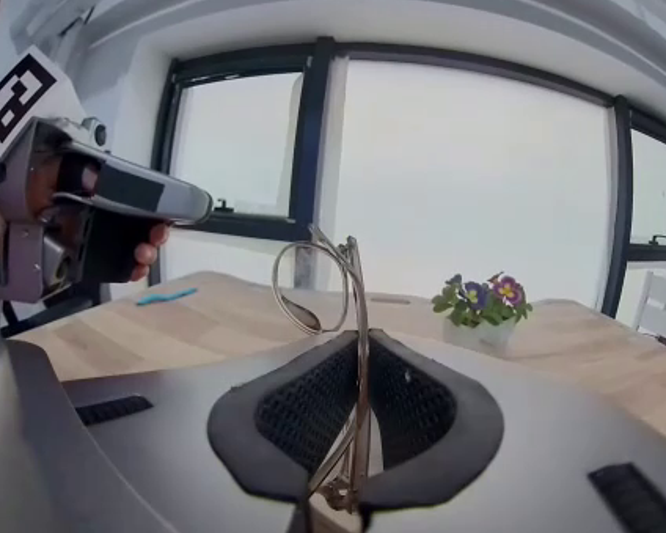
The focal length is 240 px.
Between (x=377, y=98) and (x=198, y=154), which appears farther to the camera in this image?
(x=198, y=154)

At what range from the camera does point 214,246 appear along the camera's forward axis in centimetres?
115.9

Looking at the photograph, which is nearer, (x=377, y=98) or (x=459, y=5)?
(x=459, y=5)

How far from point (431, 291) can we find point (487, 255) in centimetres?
32.0

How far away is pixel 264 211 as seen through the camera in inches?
43.26

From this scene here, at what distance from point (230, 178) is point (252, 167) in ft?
0.447

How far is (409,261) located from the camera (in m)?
1.052

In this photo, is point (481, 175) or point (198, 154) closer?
point (481, 175)

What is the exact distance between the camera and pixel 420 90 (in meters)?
0.842

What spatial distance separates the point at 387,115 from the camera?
0.902 meters

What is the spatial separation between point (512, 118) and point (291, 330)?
1.269 m

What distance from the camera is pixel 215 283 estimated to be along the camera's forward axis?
737 mm

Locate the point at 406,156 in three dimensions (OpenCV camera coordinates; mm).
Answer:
(322, -482, 936)

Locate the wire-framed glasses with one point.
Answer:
[363, 359]

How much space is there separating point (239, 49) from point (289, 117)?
50.9 cm

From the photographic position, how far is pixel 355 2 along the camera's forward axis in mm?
528

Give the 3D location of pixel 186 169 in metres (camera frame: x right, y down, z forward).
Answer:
(-0.822, -0.496, 1.135)

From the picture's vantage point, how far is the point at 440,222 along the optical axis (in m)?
0.981
